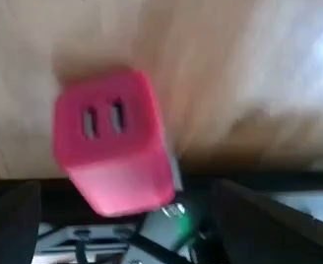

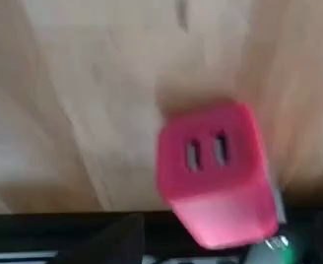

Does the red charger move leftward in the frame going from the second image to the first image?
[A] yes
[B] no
A
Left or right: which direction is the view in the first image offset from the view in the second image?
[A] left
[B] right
B
